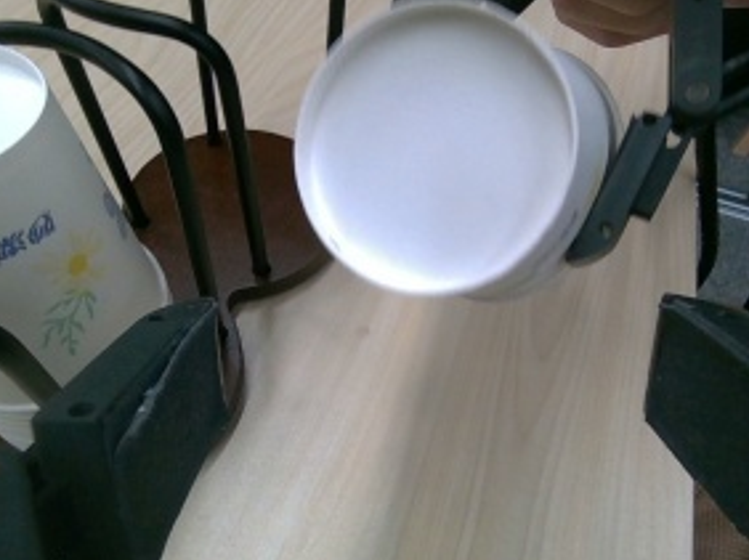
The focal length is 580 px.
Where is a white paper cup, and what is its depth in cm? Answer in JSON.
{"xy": [460, 120], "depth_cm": 10.3}
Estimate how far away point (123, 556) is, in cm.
6.5
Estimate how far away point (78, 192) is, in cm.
14.0
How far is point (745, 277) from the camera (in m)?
1.178
